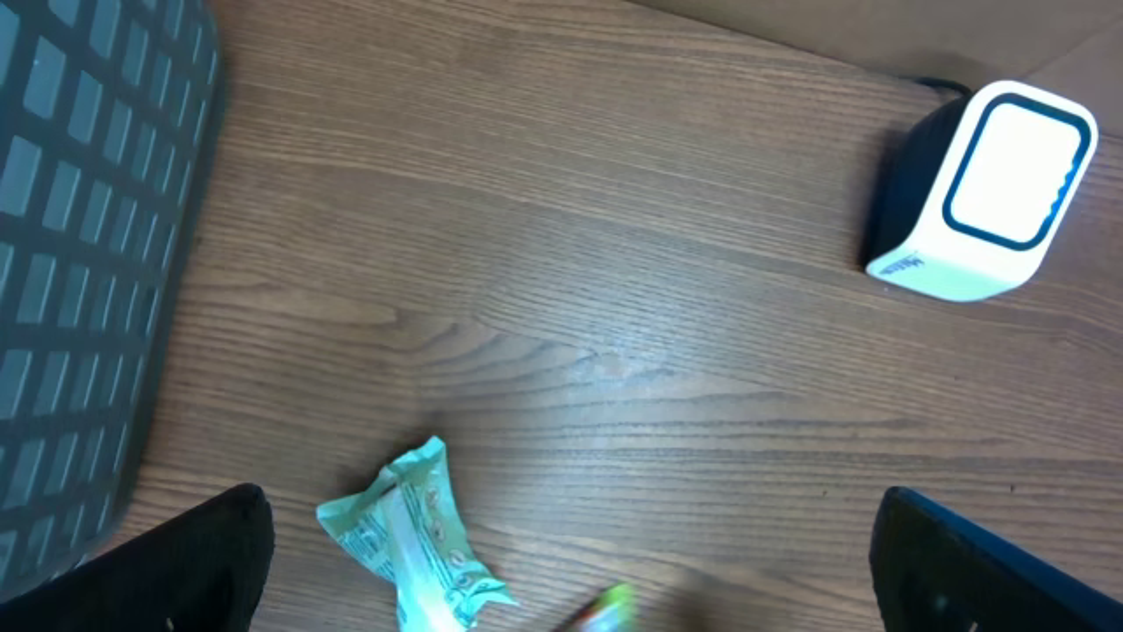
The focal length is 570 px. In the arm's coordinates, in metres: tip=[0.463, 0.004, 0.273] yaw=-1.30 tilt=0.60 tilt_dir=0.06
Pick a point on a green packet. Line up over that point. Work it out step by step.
Green packet: at (395, 525)
Spot straight below the gripper: (498, 424)
Offset right in the image ≈ -0.056 m
Offset up in the image ≈ -0.054 m
Image right, in the arm's axes = (cos(yaw), sin(yaw)) = (cos(-1.30), sin(-1.30)) = (0.267, -0.964)
Image up, in the arm's axes = (-sin(yaw), cos(yaw)) = (0.964, 0.267)
Move = offset right * image right + offset up * image up = -0.056 * (0.267, -0.964) + (-0.054) * (0.964, 0.267) = (-0.067, 0.040) m
Target = tip + move = (0.463, 0.004) + (-0.067, 0.040) = (0.396, 0.044) m
Distance to move = sqrt((-0.067)^2 + 0.040^2) = 0.078 m
Already lined up (within 0.02 m)? 0.078 >= 0.02, so no
